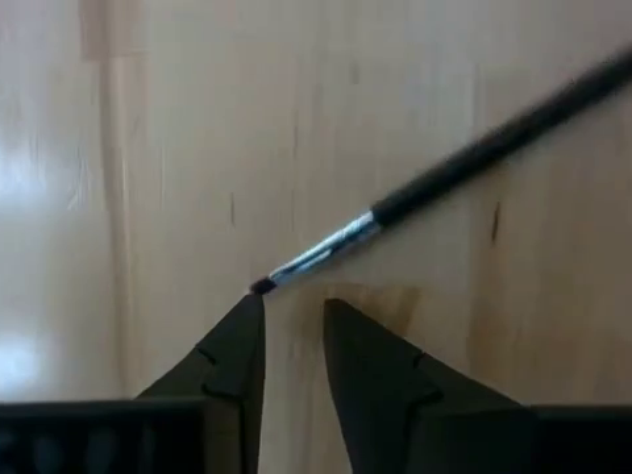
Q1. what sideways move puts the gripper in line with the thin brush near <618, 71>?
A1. Right 62 mm

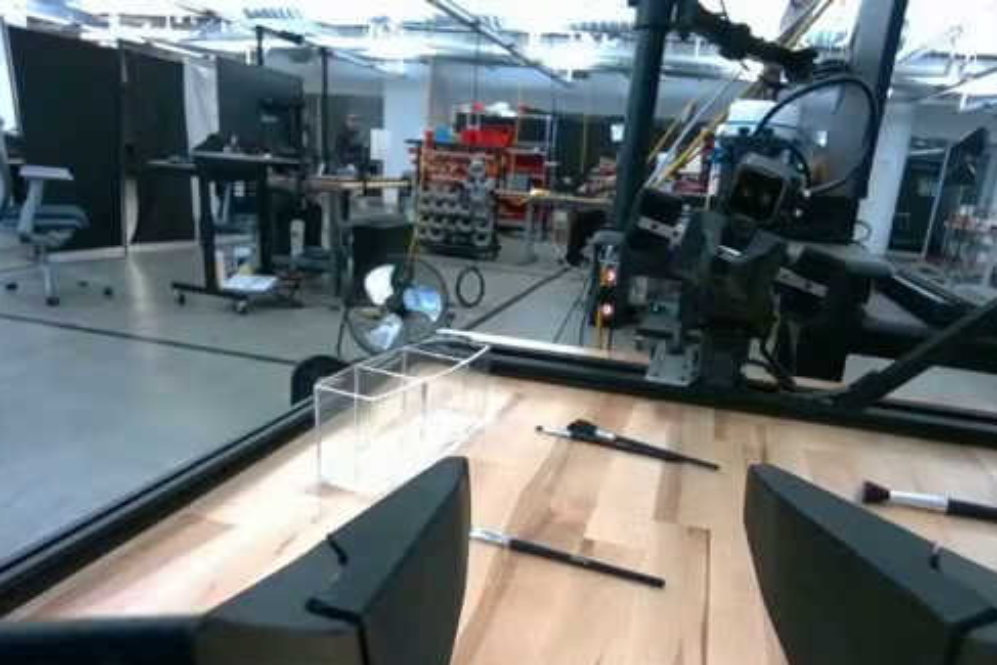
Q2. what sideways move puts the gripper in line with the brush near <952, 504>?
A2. Right 238 mm

